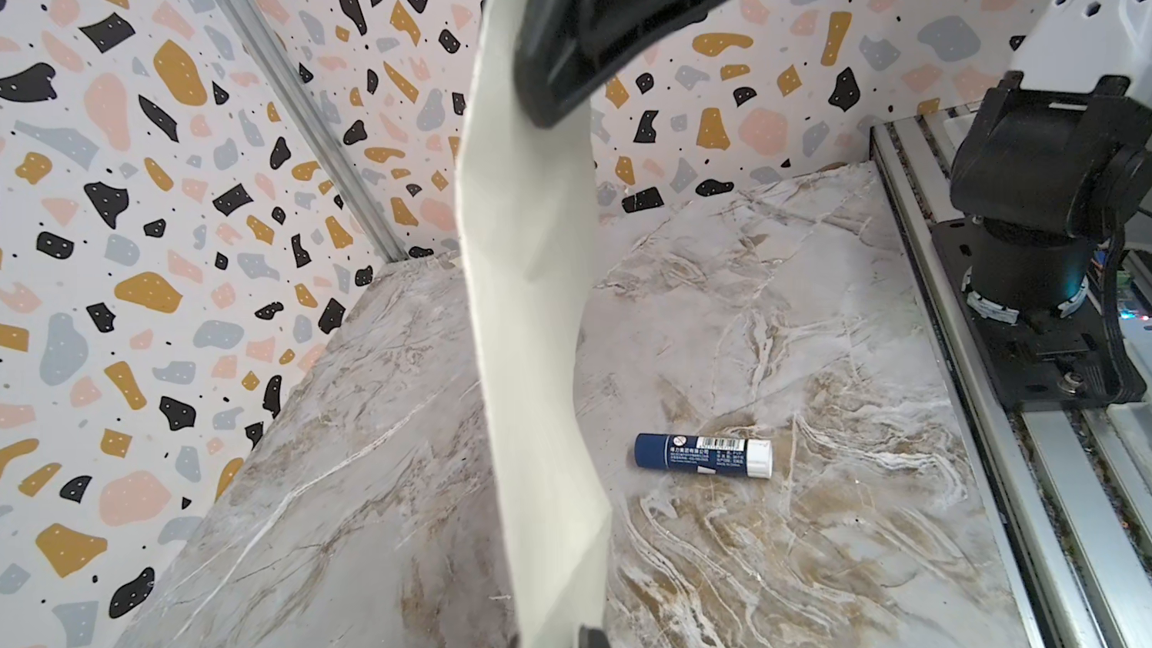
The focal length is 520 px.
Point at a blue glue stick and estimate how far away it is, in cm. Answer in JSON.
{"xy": [664, 452], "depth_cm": 39.1}
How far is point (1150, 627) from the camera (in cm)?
25.1
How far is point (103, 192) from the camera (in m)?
0.537
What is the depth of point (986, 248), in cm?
36.6
